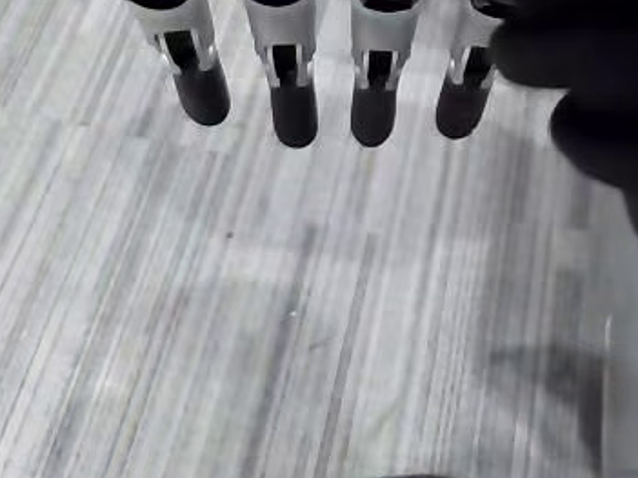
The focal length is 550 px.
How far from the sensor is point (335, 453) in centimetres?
55.8

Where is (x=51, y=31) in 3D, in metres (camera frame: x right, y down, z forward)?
(-0.348, -0.275, 0.767)

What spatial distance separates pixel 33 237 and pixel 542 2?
698mm

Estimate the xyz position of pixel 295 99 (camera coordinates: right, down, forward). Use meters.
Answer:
(-0.007, -0.042, 0.165)

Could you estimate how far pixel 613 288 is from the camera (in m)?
0.57

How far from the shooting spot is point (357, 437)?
1.837 feet

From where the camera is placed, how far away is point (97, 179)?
26.92 inches

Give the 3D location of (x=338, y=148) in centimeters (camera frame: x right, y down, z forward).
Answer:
(2.5, -11.2, 67.0)

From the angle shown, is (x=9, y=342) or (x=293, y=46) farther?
(x=9, y=342)

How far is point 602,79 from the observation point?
0.06 meters

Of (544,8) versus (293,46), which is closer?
(544,8)

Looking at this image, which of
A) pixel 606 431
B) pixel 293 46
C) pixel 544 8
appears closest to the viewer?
pixel 544 8

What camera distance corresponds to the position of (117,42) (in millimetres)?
752

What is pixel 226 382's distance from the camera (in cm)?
59.2

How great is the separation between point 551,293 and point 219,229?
1.258ft

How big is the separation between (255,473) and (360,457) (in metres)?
0.10

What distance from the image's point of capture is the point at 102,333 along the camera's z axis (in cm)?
62.2

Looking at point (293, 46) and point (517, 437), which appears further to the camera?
point (517, 437)

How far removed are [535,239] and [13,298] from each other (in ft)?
1.89

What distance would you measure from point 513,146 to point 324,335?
32.4 cm

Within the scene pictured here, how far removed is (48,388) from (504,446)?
1.528ft

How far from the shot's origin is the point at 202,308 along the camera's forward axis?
0.62 m

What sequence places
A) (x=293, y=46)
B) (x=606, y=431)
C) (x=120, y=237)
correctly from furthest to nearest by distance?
(x=120, y=237), (x=606, y=431), (x=293, y=46)
